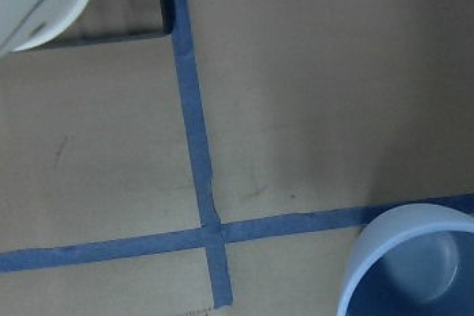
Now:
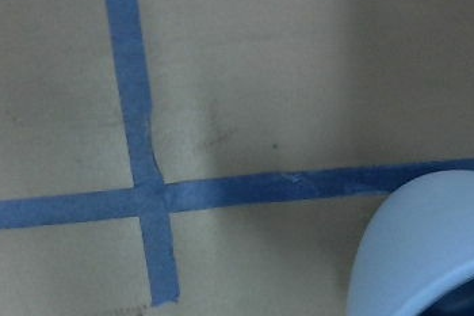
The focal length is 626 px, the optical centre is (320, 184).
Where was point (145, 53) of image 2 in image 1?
[207, 140]
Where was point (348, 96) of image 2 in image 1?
[340, 161]
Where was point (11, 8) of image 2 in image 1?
[124, 117]
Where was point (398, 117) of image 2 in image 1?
[374, 173]
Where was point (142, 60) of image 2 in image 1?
[206, 145]
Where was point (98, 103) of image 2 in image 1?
[178, 174]
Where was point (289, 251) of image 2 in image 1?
[305, 267]
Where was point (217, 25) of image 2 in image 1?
[253, 120]
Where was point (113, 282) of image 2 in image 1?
[188, 293]
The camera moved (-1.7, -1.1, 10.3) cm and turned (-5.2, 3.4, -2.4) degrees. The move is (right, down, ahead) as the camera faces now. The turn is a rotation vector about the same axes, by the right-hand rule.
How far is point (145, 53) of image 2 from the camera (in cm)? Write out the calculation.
Same point in image 1: (207, 140)
Lens distortion: small
Without the rotation = (207, 140) rotated by (5.2, -3.4, 2.4) degrees = (170, 76)
Disparity in x = 170 - 145 = 25 px
Pixels from centre = 170 - 320 = -150 px
Depth = (focal length * move right - pixels from centre * move ahead) / disparity = (626 * (-1.7) - (-150) * 10.3) / 25 = (-1064.2 - (-1545)) / 25 = 480.8 / 25 = 19.2 cm
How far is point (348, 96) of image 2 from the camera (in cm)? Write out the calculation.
Same point in image 1: (340, 161)
Lens distortion: small
Without the rotation = (340, 161) rotated by (5.2, -3.4, 2.4) degrees = (305, 104)
Disparity in x = 305 - 348 = -43 px
Pixels from centre = 305 - 320 = -15 px
Depth = (focal length * move right - pixels from centre * move ahead) / disparity = (626 * (-1.7) - (-15) * 10.3) / (-43) = (-1064.2 - (-154.5)) / (-43) = -909.7 / (-43) = 21.2 cm
